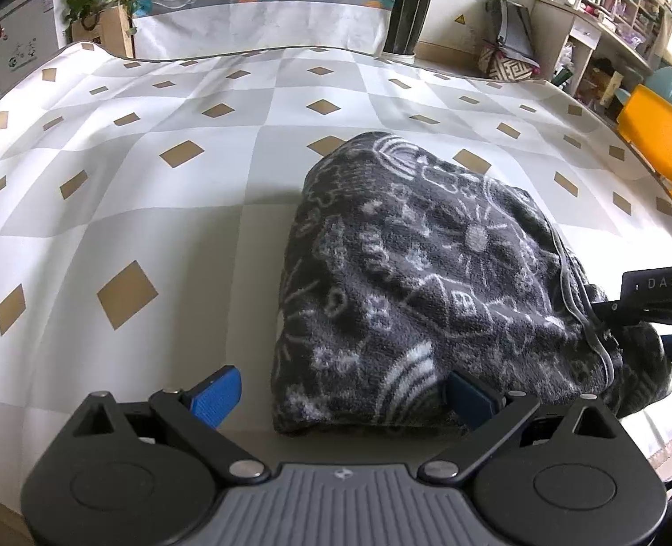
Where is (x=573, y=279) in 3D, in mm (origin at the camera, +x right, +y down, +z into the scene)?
(168, 2, 192)

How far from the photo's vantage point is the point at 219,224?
261 mm

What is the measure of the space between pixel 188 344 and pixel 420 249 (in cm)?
15.3

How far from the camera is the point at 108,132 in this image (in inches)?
15.94

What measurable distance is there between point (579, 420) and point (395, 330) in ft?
0.321

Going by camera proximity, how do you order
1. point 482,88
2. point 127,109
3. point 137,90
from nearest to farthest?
1. point 127,109
2. point 137,90
3. point 482,88

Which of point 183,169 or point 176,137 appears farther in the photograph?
point 176,137

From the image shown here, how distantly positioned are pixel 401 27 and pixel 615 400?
1.754 metres

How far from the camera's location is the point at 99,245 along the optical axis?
24.2 cm

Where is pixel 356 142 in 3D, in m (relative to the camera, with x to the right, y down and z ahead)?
(0.015, -0.098, 0.237)

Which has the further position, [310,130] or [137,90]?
[137,90]

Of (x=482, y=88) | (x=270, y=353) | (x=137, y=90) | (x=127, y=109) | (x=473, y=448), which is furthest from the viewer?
(x=482, y=88)

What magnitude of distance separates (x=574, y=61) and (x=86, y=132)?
2.342 metres

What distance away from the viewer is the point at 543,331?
0.161 meters

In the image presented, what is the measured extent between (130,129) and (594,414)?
0.588 m

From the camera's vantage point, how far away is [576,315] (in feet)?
0.563

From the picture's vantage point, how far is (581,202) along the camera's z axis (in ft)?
1.221

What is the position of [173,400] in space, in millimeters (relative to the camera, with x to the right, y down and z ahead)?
(-50, 38, 87)

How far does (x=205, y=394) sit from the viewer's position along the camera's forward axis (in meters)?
0.105

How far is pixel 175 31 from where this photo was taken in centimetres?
110.8

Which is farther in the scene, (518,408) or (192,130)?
(192,130)

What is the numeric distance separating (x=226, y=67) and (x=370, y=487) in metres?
0.819

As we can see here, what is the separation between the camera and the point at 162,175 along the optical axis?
0.300m
